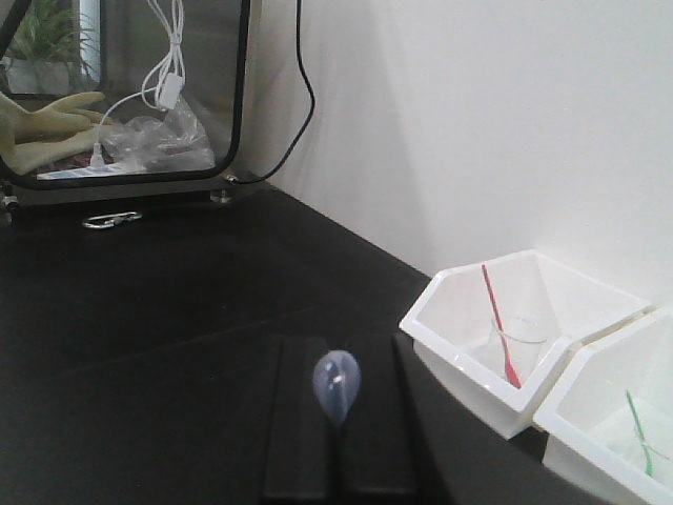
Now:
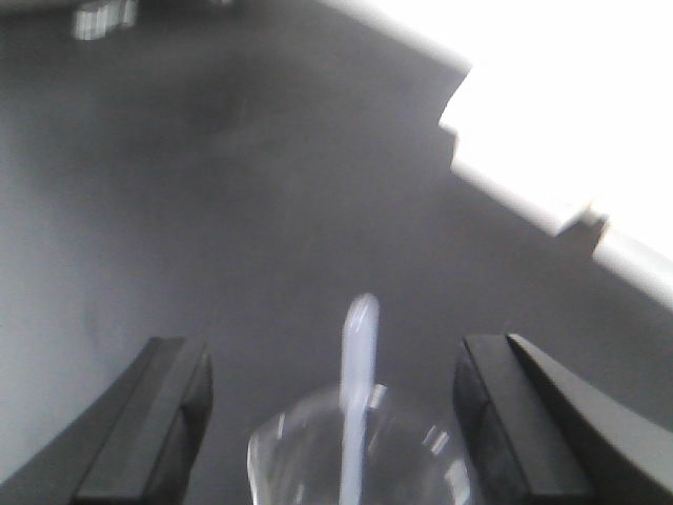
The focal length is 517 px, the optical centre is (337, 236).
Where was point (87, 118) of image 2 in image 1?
[82, 308]
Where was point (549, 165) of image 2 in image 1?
[492, 381]
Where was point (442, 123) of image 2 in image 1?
[405, 325]
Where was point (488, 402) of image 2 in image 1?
on the gripper
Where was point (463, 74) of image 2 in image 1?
[427, 278]
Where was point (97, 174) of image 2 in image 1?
[80, 365]
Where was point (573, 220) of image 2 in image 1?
[521, 433]
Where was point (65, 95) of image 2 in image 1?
[66, 284]
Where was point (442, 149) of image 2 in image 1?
hidden
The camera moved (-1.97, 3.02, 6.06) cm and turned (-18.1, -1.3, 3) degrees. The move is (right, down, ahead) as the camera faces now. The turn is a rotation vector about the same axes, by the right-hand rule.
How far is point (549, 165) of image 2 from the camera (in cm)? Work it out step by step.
In image 1: (492, 381)
Lens distortion: small
Without the rotation = (492, 381) rotated by (18.1, 1.3, -3) degrees = (502, 206)
Parallax in x = 502 - 549 = -47 px
Pixels from centre = 502 - 337 = 165 px
Depth = (focal length * move right - pixels from centre * move ahead) / parallax = (517 * (-1.97) - 165 * 6.06) / (-47) = (-1018.49 - 999.9) / (-47) = -2018.39 / (-47) = 42.9 cm
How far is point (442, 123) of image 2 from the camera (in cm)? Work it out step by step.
In image 1: (405, 325)
Lens distortion: small
Without the rotation = (405, 325) rotated by (18.1, 1.3, -3) degrees = (417, 156)
Parallax in y = 156 - 123 = 33 px
Pixels from centre = 156 - 236 = -80 px
Depth = (focal length * move down - pixels from centre * move ahead) / parallax = (517 * 3.02 - (-80) * 6.06) / 33 = (1561.34 - (-484.8)) / 33 = 2046.14 / 33 = 62.0 cm
